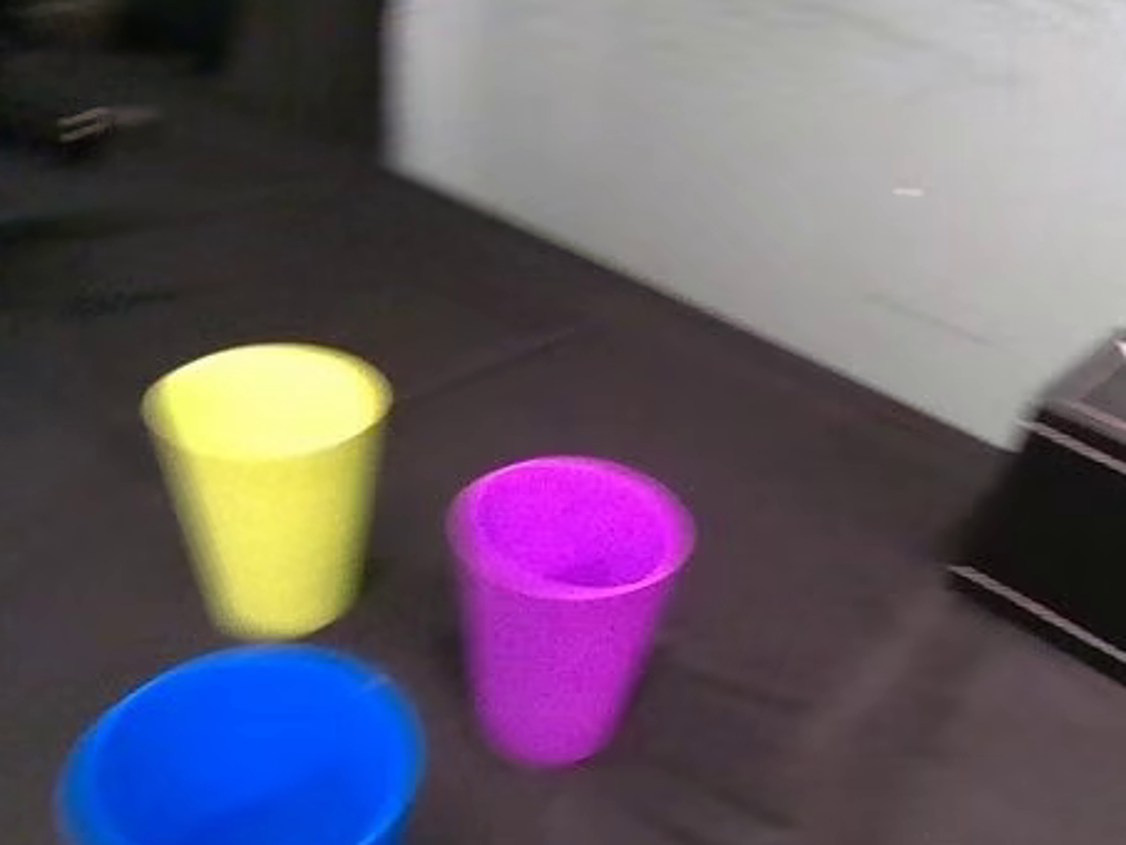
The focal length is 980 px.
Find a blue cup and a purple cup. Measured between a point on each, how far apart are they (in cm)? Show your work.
Blue cup: at (237, 796), depth ~ 23.4 cm
Purple cup: at (572, 548), depth ~ 31.7 cm
Difference in the image plane ~ 9.6 cm
Depth difference = 31.7 - 23.4 = 8.3 cm
Total distance = sqrt(difference in the image plane**2 + depth difference**2) = sqrt(9.6**2 + 8.3**2) = 12.7 cm
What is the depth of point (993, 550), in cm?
41.1
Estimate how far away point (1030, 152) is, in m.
0.718
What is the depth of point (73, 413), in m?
0.415
